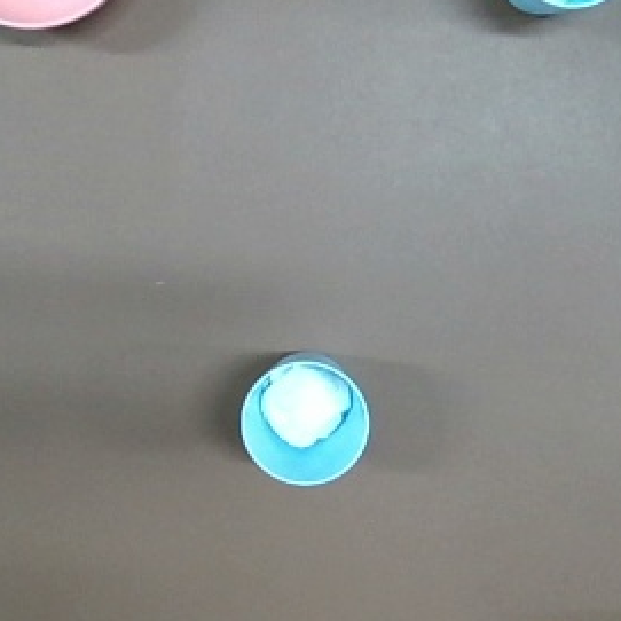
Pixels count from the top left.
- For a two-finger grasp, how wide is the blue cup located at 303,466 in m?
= 0.083
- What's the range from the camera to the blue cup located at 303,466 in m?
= 0.589
